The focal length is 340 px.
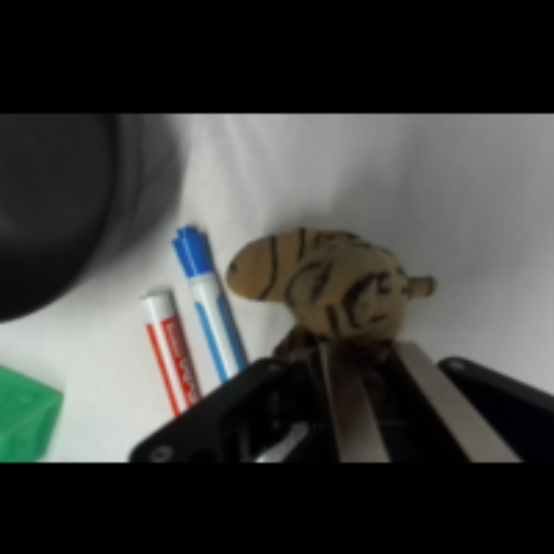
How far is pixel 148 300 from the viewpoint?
20.0 centimetres

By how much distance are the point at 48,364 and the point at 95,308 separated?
5.6 cm

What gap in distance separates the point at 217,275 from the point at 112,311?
7.6 cm

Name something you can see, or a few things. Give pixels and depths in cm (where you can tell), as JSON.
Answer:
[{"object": "tiger", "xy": [325, 283]}, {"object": "bowl", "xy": [54, 206], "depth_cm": 20.7}]

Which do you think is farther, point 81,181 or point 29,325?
point 29,325

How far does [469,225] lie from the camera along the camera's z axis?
0.19m

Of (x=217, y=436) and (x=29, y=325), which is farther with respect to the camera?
(x=29, y=325)

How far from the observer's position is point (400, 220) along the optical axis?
192 millimetres

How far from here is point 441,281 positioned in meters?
0.19

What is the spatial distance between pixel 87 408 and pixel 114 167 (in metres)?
0.16

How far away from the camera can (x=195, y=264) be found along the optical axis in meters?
0.19

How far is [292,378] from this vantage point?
0.368 feet

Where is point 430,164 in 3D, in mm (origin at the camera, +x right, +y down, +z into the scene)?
(84, -61, 186)

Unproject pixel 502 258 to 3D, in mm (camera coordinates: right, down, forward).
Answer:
(127, -10, 189)

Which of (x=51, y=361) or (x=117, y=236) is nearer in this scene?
(x=117, y=236)

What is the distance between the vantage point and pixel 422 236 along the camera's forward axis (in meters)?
0.19

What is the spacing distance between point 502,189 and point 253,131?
0.460 ft

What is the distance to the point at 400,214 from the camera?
0.628 feet
